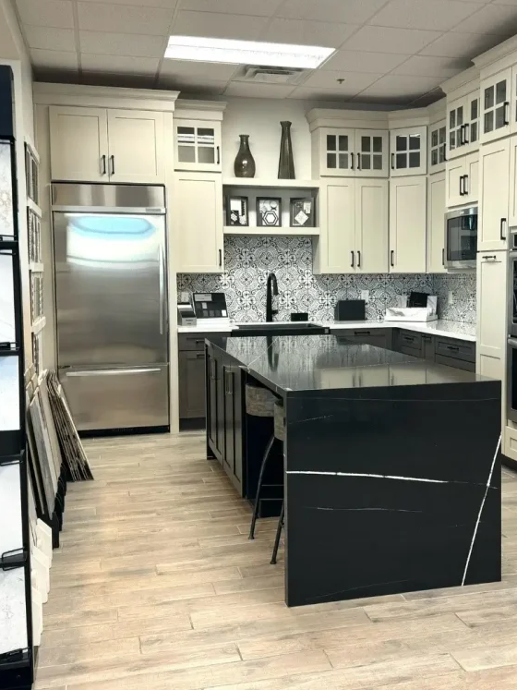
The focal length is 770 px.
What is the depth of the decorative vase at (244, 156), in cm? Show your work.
Opposite edges: (244, 134), (244, 178)
True span ~ 39.0 cm
Apparent span = 178 - 134 = 44 px
Distance from the camera = focal length * true span / apparent span = 770 * 39.0 / 44 = 682.5 cm
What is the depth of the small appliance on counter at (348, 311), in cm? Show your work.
Opposite edges: (334, 310), (366, 310)
True span ~ 30.1 cm
Apparent span = 366 - 334 = 32 px
Distance from the camera = focal length * true span / apparent span = 770 * 30.1 / 32 = 724.3 cm
